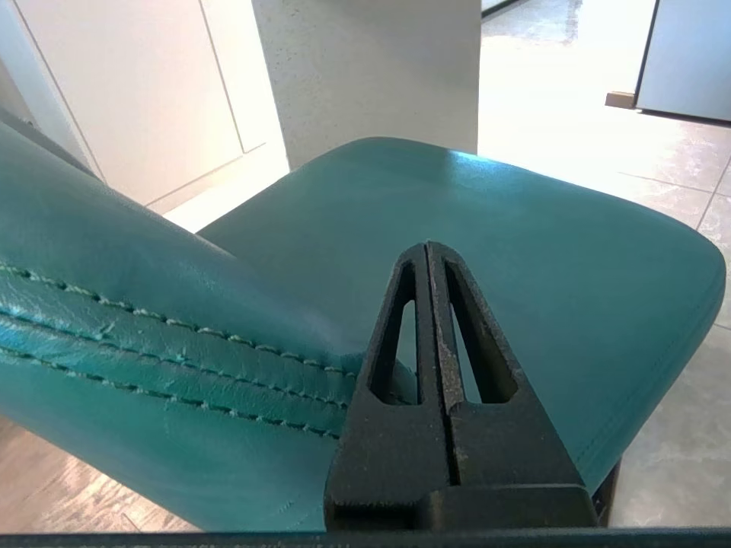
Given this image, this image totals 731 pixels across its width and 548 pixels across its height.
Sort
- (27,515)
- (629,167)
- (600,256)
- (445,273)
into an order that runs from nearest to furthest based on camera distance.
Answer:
(445,273), (600,256), (27,515), (629,167)

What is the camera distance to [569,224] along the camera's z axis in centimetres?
36.9

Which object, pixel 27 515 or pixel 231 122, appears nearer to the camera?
pixel 27 515

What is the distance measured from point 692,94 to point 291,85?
1774 millimetres

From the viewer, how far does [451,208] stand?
405 millimetres

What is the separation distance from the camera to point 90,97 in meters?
1.46

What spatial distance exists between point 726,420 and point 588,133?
4.103ft

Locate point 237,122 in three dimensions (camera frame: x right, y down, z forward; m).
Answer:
(-0.475, -0.564, 1.844)

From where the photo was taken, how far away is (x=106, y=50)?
1437 mm

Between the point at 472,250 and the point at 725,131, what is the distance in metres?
1.91

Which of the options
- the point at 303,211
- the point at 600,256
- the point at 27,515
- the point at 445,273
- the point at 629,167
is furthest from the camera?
the point at 629,167

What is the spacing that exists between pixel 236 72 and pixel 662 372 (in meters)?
1.79

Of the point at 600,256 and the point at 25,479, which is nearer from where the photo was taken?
the point at 600,256

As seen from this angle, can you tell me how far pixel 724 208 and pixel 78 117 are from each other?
6.242 feet

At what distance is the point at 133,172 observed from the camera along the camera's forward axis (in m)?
1.64

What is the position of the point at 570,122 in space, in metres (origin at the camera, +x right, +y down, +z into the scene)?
(0.815, -0.598, 1.906)

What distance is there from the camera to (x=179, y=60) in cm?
160.4

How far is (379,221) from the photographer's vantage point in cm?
40.1

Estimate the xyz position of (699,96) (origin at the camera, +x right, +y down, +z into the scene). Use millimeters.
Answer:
(1254, -668, 1775)

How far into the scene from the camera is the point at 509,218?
1.252 ft

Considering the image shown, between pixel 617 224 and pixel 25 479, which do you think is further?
pixel 25 479

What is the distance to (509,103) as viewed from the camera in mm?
2113

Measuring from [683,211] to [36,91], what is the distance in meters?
1.91
